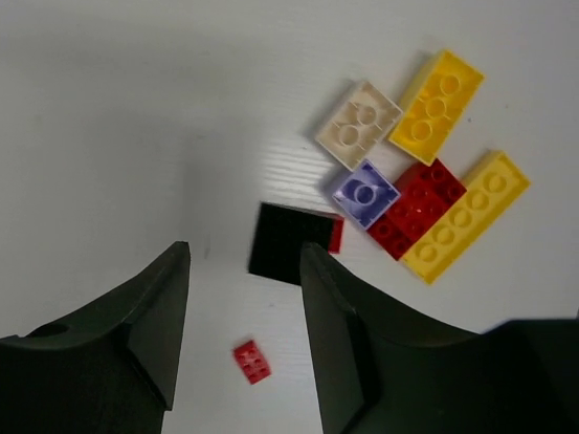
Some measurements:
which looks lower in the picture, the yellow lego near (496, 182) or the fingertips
the fingertips

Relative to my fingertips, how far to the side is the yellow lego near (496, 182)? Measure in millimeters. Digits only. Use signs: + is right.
168

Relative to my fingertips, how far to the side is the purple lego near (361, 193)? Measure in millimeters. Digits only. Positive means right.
73

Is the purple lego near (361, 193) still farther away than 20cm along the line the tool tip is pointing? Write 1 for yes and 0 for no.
0

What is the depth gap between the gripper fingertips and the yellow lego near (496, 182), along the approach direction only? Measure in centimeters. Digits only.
10.0

